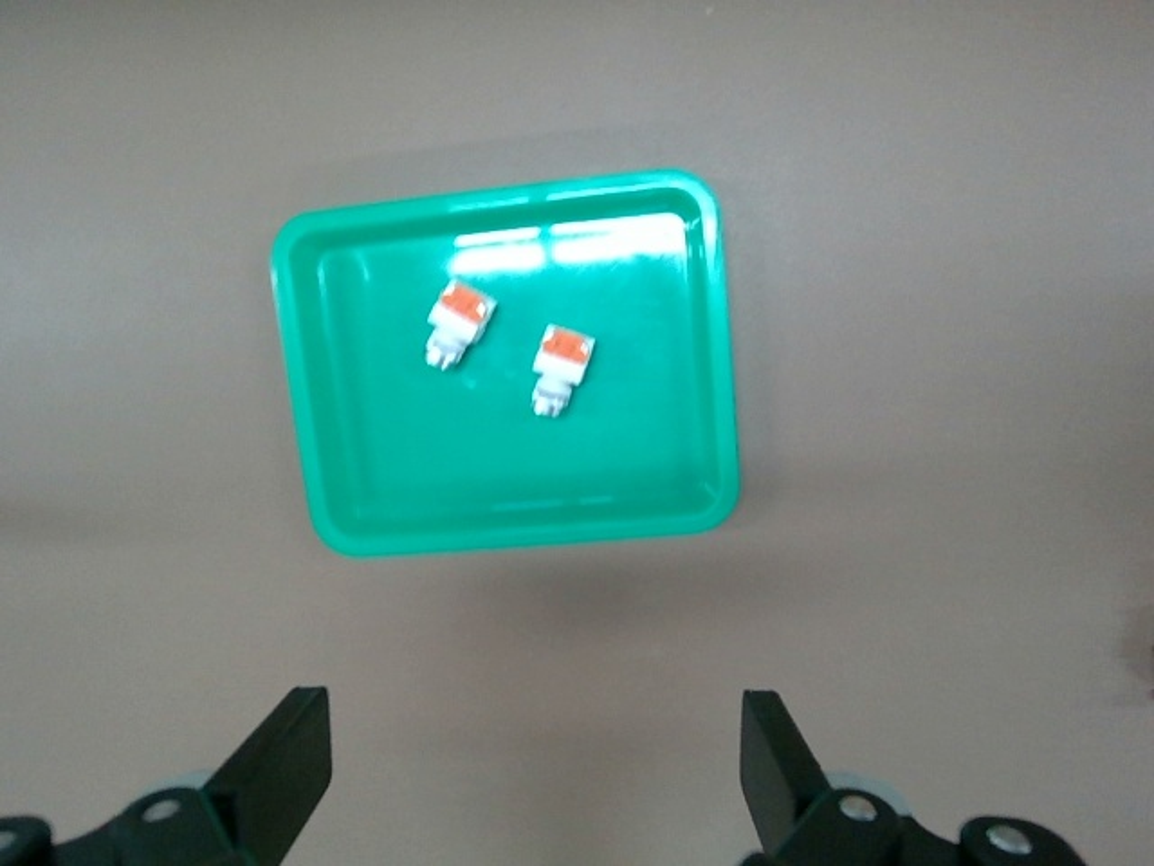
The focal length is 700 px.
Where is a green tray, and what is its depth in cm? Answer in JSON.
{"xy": [422, 459], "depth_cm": 56.5}
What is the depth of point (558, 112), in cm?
51.0
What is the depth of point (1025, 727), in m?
0.569
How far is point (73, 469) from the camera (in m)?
0.595
